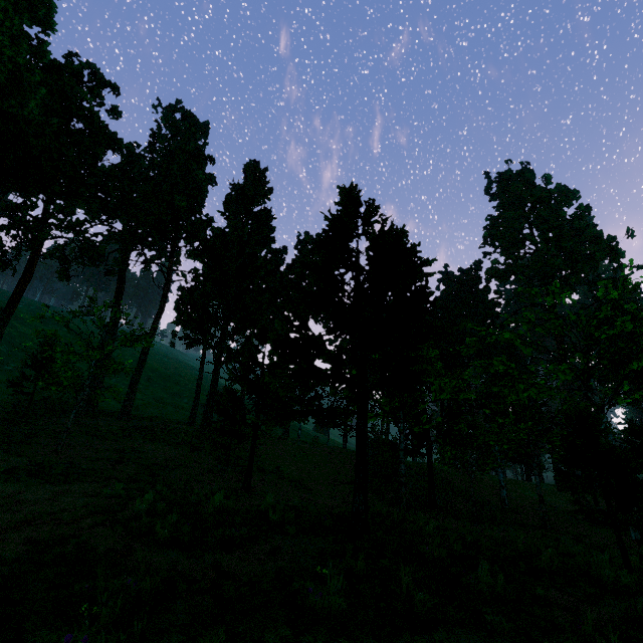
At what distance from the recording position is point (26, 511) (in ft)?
25.8

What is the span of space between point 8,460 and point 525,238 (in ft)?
206

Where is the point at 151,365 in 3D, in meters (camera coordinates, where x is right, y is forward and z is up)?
(-32.63, 61.59, -8.37)

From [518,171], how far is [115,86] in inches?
2405

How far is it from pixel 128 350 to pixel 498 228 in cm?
7503

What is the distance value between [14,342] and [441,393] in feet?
175

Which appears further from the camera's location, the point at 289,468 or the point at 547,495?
the point at 547,495

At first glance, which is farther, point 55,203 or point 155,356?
point 155,356

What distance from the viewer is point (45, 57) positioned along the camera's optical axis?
727 inches

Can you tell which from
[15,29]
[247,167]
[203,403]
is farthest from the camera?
[203,403]

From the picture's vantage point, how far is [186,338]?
36469 mm

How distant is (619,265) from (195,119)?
6500 cm

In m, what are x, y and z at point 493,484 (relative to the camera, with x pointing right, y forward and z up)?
(18.71, 34.91, -17.73)

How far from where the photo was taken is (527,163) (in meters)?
57.5

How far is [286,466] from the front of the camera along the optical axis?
22531 millimetres

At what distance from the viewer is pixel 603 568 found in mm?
5961

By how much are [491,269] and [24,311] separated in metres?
82.3

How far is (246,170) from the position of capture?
4091 centimetres

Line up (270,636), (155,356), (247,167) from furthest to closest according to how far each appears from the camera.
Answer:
(155,356)
(247,167)
(270,636)

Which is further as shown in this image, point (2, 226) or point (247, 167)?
point (247, 167)

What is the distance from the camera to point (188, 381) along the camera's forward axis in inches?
2494

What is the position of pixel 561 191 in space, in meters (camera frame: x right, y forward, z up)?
(38.31, 51.41, 20.80)

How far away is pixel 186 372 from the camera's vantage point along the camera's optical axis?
68938mm
